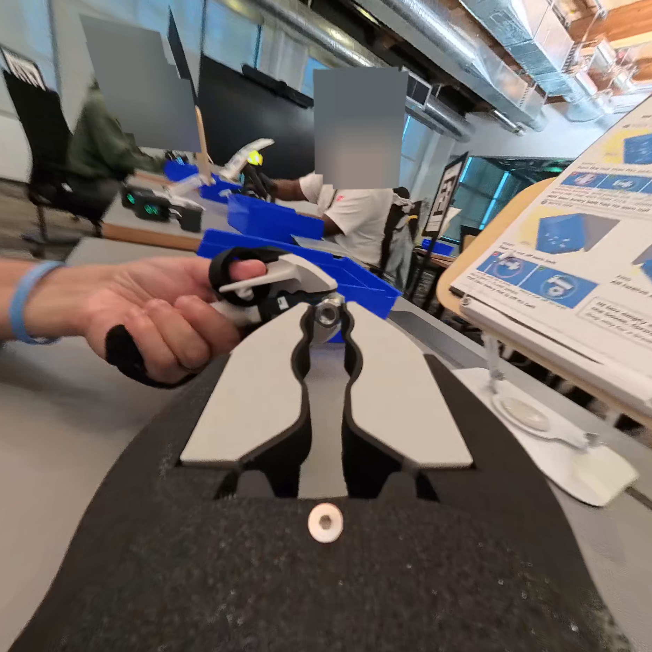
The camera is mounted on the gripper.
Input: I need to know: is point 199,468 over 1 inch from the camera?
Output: yes
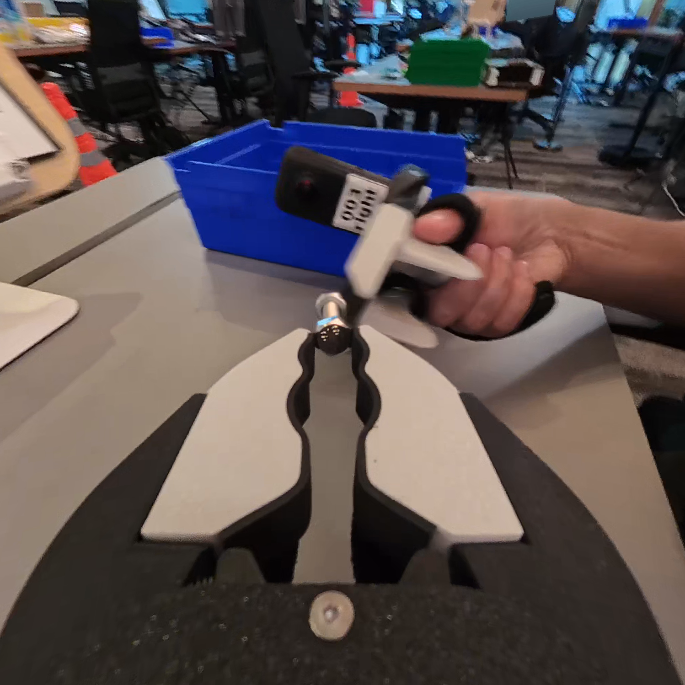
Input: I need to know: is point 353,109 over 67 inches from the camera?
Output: yes
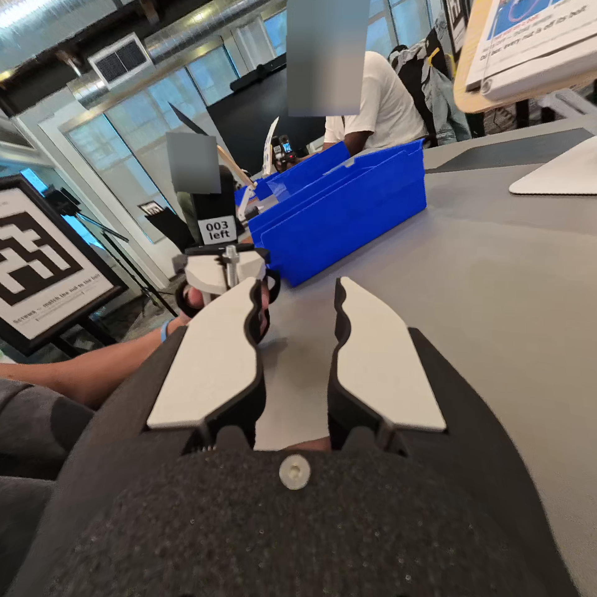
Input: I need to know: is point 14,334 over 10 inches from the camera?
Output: yes
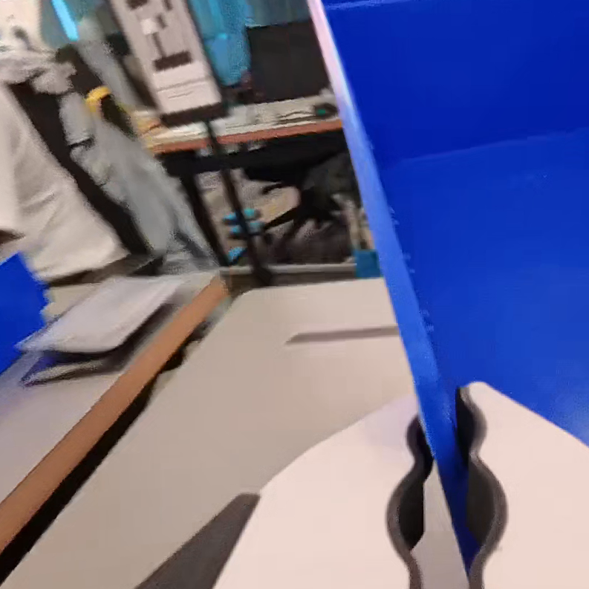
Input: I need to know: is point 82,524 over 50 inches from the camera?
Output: no
